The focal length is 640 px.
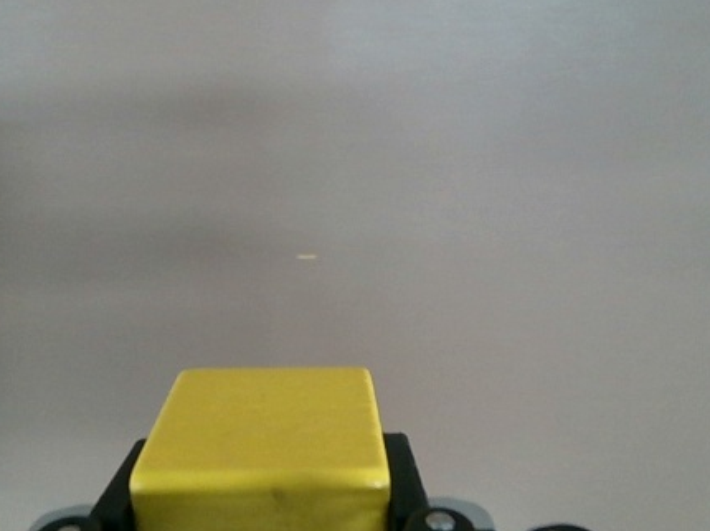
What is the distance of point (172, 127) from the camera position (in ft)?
1.596

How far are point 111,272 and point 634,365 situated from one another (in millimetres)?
448

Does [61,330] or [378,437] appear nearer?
[378,437]

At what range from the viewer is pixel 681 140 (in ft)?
1.621

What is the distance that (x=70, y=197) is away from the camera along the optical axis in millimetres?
504

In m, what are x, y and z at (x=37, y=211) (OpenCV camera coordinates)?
(-0.262, -0.044, 0.508)

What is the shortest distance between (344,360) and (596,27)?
0.327m

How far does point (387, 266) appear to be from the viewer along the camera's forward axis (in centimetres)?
52.6

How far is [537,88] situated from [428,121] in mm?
84

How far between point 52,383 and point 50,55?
0.287 m

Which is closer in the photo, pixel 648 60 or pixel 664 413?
pixel 648 60

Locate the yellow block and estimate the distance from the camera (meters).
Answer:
[260, 505], 0.123 meters

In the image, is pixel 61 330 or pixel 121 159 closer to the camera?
pixel 121 159

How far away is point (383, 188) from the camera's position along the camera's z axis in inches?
19.86

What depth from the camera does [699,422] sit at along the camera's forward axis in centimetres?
57.6

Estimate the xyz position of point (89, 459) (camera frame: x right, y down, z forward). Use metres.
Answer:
(-0.248, 0.181, 0.589)

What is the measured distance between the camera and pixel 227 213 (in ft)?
1.674

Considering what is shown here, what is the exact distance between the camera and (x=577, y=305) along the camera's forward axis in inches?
21.20
